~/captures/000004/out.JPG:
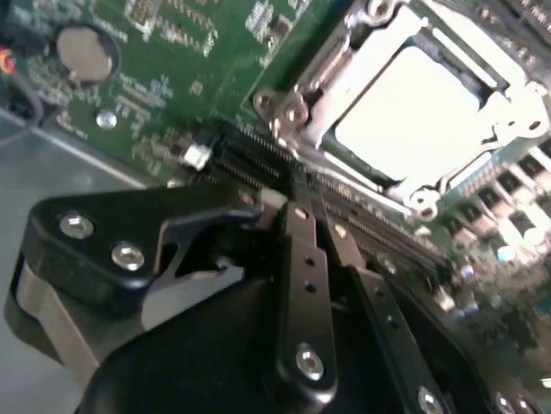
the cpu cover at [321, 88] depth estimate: 133 mm
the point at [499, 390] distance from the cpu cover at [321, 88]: 107 mm
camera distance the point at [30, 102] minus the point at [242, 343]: 77 mm
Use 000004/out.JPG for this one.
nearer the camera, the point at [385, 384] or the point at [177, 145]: the point at [385, 384]
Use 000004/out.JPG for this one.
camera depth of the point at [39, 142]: 148 mm
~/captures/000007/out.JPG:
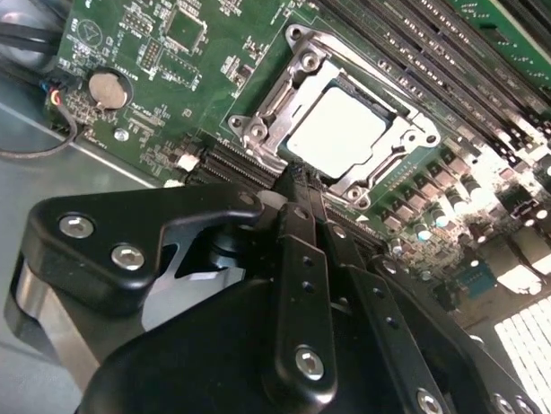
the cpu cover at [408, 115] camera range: 191 mm
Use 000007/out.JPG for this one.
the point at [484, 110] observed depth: 184 mm
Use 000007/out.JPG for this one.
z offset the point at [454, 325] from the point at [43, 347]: 23 mm
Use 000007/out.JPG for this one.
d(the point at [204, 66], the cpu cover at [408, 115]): 111 mm
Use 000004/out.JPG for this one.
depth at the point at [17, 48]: 124 mm
